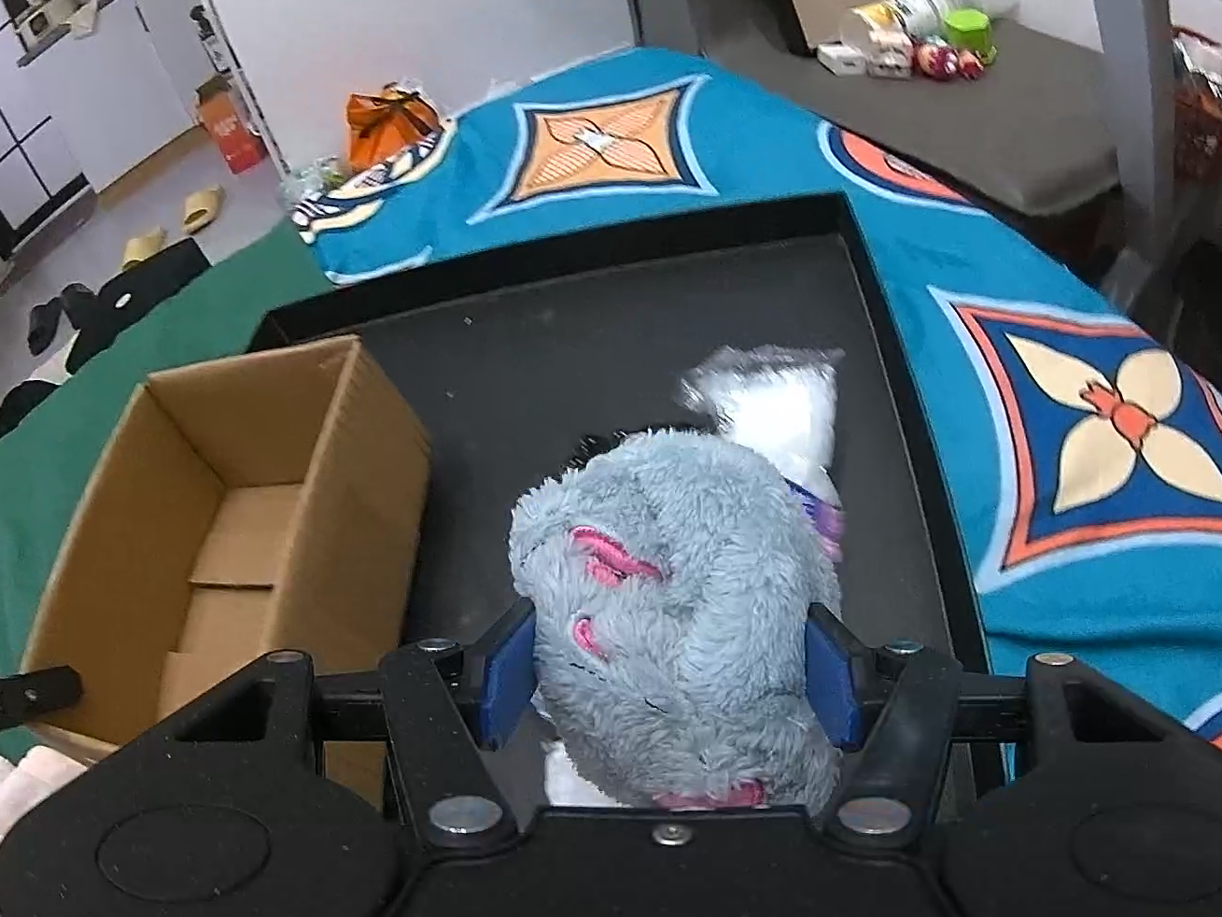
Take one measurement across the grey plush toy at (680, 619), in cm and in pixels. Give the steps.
Physical span ≈ 4.9 cm
Endpoints: (536, 619), (803, 620)
Span in pixels = √((803 - 536)² + (620 - 619)²) = 267 px
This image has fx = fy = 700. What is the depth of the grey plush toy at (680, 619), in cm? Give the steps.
Depth = focal length · physical span / span in pixels = 700 · 4.9 / 267 = 12.8 cm
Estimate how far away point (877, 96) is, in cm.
58.5
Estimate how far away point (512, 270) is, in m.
0.42
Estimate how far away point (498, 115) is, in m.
0.59
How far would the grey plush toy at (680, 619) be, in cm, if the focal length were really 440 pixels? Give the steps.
Depth = focal length · physical span / span in pixels = 440 · 4.9 / 267 = 8.1 cm
